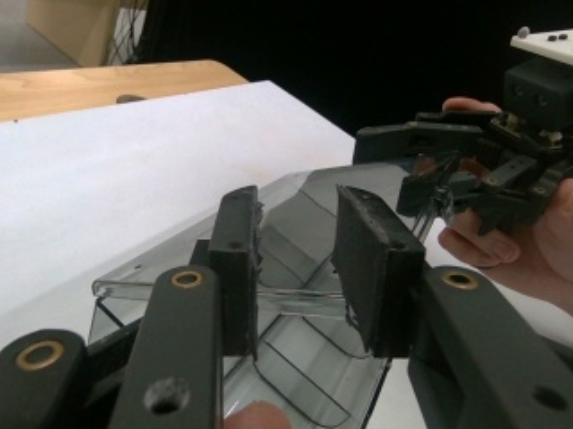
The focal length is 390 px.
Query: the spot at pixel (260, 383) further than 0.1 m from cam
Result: Yes.
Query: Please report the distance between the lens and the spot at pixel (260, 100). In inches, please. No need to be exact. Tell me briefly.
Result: The distance between the lens and the spot at pixel (260, 100) is 21 in.
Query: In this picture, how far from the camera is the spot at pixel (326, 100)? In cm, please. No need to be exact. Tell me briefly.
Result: Looking through the camera, the spot at pixel (326, 100) is about 110 cm away.
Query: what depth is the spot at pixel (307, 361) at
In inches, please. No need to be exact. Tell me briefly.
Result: From the viewpoint of this photo, the spot at pixel (307, 361) is 10 in away.
